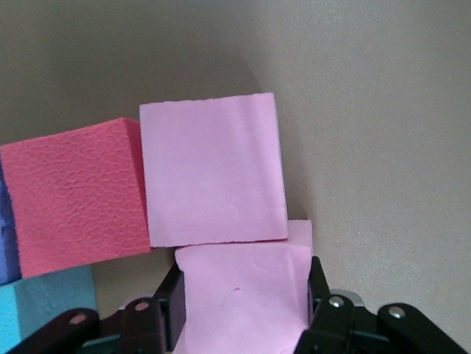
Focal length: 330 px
[request] How far should the jaws open to grab the pink block at (76, 181)?
[reply] Close to 59 millimeters.
[request] How far from the camera would you say the pink block at (76, 181) is?
[reply] Its depth is about 142 millimeters.
